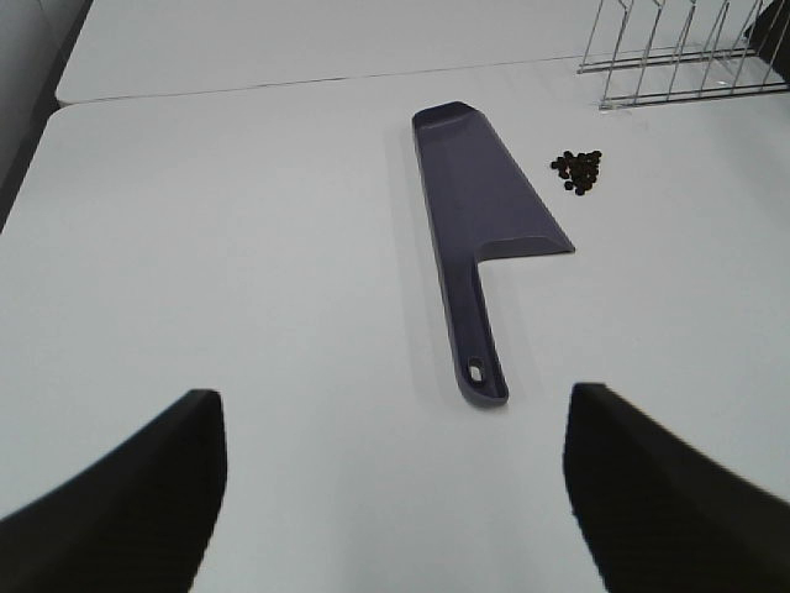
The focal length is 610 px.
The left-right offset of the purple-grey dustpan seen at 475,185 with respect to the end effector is 0.081 metres right.
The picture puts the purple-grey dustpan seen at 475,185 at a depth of 0.551 metres.
